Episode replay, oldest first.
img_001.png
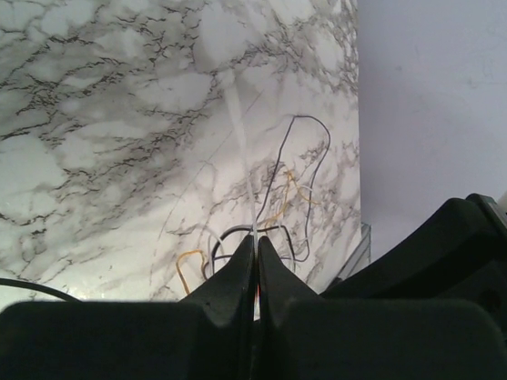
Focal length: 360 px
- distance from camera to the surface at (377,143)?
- 28 in
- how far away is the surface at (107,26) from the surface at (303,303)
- 9 in
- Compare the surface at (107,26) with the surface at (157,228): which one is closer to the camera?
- the surface at (107,26)
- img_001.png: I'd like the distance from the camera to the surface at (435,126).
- 26 in
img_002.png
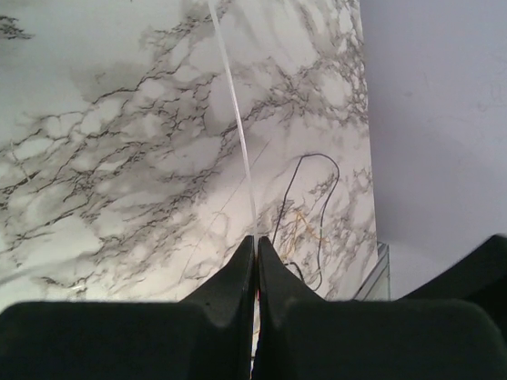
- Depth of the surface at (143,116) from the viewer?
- 10 in
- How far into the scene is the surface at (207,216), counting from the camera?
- 12 in
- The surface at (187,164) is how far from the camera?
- 11 in
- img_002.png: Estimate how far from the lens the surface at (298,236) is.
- 18 in
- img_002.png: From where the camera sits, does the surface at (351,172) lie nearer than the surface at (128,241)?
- nope
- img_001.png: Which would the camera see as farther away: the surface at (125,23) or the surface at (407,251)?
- the surface at (125,23)
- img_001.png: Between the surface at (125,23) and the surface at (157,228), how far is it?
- 5 in
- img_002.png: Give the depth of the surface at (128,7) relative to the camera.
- 10 in
